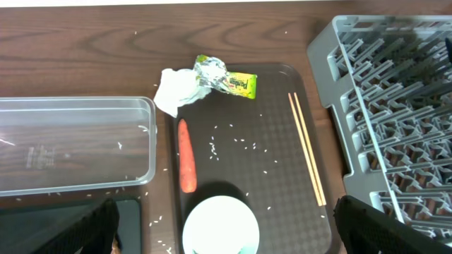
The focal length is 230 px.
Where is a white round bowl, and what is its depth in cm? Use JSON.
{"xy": [220, 226], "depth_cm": 39.2}
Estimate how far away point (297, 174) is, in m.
0.45
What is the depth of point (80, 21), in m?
0.48
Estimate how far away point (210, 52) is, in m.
0.51
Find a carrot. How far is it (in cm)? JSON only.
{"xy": [187, 169], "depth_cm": 39.6}
